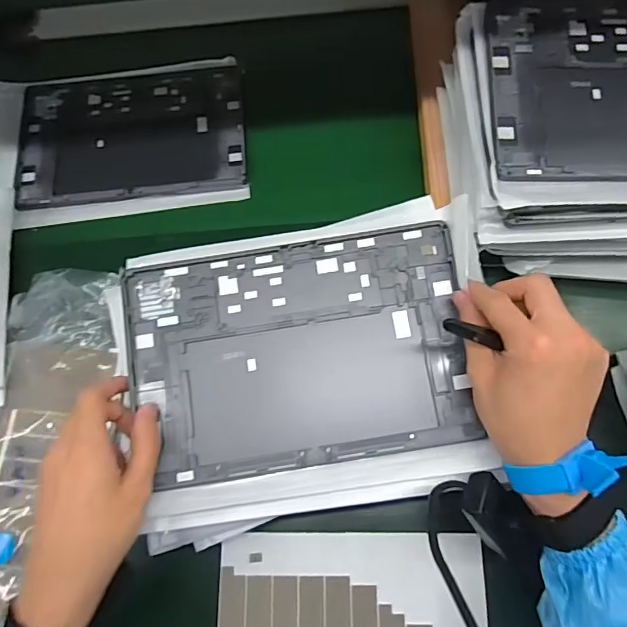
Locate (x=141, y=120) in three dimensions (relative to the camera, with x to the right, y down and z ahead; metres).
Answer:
(-0.200, -0.224, 0.581)

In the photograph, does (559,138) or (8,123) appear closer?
(559,138)

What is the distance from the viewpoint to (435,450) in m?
0.346

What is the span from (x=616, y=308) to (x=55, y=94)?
675mm

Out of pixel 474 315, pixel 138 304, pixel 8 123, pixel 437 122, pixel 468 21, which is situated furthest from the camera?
pixel 8 123

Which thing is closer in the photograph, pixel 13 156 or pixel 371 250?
pixel 371 250

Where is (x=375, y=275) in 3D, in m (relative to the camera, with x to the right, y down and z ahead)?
(0.048, -0.029, 0.380)

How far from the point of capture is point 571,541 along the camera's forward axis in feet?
0.985

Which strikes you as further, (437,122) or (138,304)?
(437,122)

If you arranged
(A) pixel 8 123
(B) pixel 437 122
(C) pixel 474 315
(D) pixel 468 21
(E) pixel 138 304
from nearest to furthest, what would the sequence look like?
(C) pixel 474 315
(E) pixel 138 304
(D) pixel 468 21
(B) pixel 437 122
(A) pixel 8 123

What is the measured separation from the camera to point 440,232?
0.381 metres

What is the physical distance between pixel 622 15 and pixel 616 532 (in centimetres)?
42.5

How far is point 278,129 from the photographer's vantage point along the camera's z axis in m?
0.559

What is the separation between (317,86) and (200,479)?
45.7cm

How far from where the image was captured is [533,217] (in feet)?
1.331

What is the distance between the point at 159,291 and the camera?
38.1cm

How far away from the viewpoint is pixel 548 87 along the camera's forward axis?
41.8 cm

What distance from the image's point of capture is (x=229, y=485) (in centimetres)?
34.9

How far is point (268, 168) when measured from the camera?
542mm

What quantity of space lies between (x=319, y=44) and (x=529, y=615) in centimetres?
63.7

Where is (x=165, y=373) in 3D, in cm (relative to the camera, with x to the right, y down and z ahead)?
(-11.0, 4.5, 36.5)

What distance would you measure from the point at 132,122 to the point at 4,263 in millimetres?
221

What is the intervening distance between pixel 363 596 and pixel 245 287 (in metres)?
0.272
